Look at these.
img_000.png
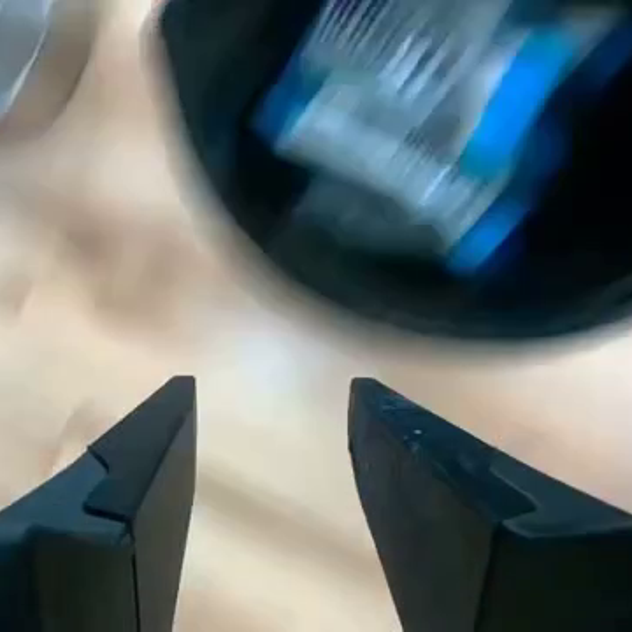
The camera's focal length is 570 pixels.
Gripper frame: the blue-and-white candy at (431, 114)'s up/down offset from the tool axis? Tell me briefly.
Estimate: 5.1 cm up.

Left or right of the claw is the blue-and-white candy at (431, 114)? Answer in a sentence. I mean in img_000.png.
I'd say right.

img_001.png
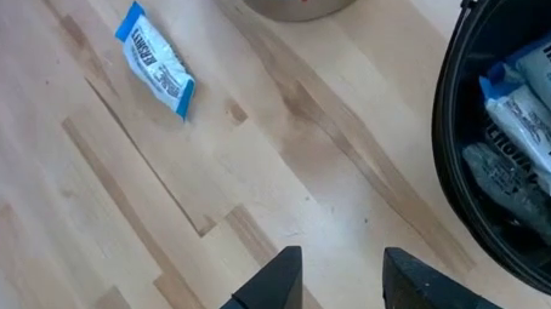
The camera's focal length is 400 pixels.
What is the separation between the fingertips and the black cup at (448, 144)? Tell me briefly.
Approximately 6.5 cm.

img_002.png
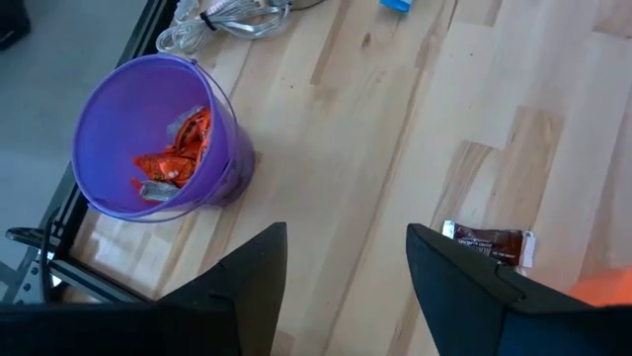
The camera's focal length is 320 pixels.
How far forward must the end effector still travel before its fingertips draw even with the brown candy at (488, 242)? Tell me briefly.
15.7 cm ahead.

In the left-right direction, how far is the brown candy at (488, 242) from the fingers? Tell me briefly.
Maybe 14.4 cm right.

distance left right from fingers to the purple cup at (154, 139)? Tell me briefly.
19.5 cm left, approximately.

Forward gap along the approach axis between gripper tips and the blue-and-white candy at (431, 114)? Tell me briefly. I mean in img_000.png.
9.2 cm.

